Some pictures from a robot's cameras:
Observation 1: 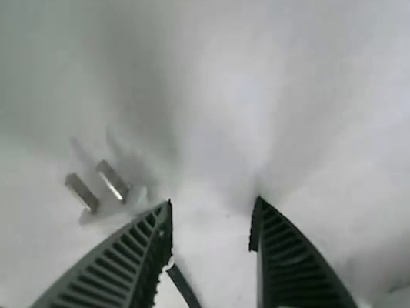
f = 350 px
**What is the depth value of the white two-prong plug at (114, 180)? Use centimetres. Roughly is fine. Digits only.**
12

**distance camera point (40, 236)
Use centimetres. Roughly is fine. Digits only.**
15

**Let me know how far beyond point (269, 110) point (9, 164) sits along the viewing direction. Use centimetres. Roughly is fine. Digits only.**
3

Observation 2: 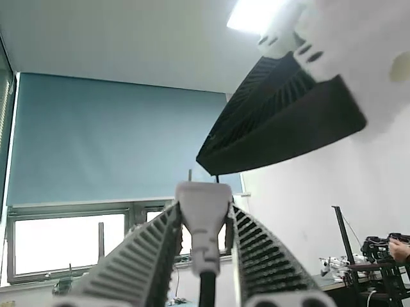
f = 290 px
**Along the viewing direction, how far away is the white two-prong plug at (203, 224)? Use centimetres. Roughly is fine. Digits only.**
12

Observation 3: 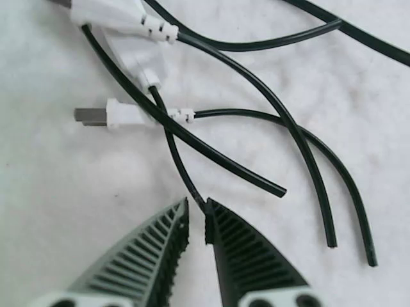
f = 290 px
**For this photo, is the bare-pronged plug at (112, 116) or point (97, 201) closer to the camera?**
bare-pronged plug at (112, 116)

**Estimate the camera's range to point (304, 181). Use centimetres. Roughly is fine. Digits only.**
13

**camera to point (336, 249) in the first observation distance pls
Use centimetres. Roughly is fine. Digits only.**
14

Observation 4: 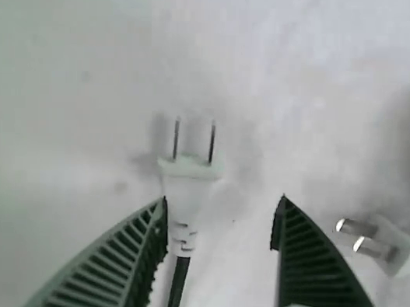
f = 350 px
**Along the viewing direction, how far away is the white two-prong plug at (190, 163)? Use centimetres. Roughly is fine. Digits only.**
13

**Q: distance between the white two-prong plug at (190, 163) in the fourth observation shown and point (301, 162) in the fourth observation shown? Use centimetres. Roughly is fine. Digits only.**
4

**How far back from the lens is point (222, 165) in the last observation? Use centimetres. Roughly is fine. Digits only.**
13

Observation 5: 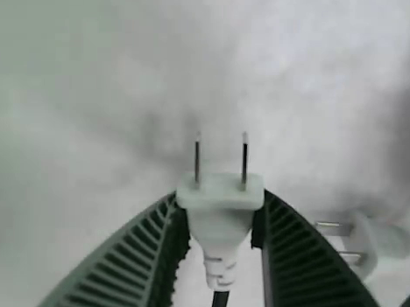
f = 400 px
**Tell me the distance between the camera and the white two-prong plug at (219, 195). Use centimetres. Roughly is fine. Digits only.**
12

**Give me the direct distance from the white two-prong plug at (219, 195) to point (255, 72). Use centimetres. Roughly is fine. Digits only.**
4

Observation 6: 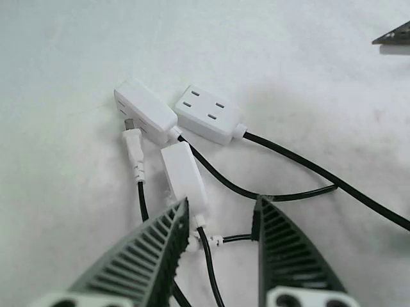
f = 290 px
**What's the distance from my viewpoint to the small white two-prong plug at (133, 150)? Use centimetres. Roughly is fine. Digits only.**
18

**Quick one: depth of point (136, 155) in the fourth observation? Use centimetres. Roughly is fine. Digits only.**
13

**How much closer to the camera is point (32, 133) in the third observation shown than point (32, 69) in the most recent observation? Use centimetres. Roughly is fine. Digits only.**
10

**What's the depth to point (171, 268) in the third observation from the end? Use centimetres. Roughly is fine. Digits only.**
15

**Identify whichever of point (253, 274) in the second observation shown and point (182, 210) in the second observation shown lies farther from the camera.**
point (182, 210) in the second observation shown

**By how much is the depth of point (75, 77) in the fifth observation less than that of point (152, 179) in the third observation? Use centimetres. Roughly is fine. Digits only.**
2

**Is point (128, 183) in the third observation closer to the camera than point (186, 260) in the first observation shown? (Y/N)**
Y.

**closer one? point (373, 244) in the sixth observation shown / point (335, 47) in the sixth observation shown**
point (373, 244) in the sixth observation shown

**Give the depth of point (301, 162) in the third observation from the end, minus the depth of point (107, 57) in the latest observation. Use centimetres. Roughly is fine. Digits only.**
-10

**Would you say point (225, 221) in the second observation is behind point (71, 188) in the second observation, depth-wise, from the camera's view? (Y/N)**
N.

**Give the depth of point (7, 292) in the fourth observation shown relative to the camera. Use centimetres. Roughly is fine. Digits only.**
15

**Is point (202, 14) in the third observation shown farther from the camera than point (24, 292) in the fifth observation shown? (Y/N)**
N.

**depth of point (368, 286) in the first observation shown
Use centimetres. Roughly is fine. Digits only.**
15

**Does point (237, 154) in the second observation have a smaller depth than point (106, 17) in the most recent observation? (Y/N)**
Y.

